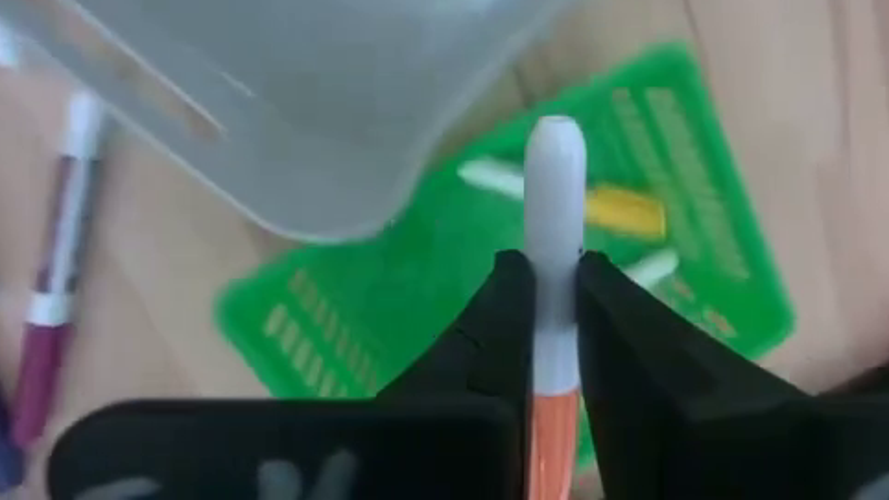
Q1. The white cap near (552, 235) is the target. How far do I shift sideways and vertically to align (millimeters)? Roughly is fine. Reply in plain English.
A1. Approximately 1 millimeter left and 12 millimeters up.

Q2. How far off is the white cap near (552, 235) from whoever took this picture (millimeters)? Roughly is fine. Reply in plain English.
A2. I'd estimate 97 millimeters.

